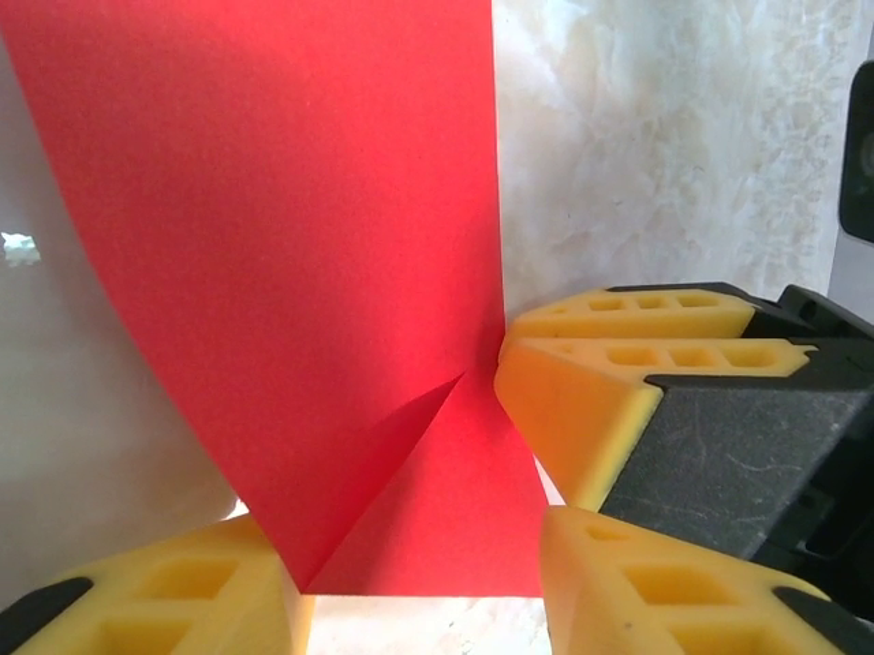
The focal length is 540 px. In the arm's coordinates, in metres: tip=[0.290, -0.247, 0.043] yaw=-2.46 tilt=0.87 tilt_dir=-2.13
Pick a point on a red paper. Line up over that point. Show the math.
Red paper: at (275, 167)
Spot straight below the gripper: (365, 494)
Error right in the picture ≈ -0.012 m
Error up in the picture ≈ 0.061 m
Picture right, in the arm's axes = (cos(yaw), sin(yaw)) = (cos(-2.46), sin(-2.46)) = (-0.777, -0.630)
Picture up, in the arm's axes = (-sin(yaw), cos(yaw)) = (0.630, -0.777)
Move = error right × picture right + error up × picture up = -0.012 × (-0.777, -0.630) + 0.061 × (0.630, -0.777) = (0.048, -0.040) m
Target = tip + move = (0.290, -0.247) + (0.048, -0.040) = (0.338, -0.287) m
Distance to move = √(0.048² + (-0.040)²) = 0.062 m
Lined up before the move (within 0.02 m)? 0.062 ≥ 0.02, so no
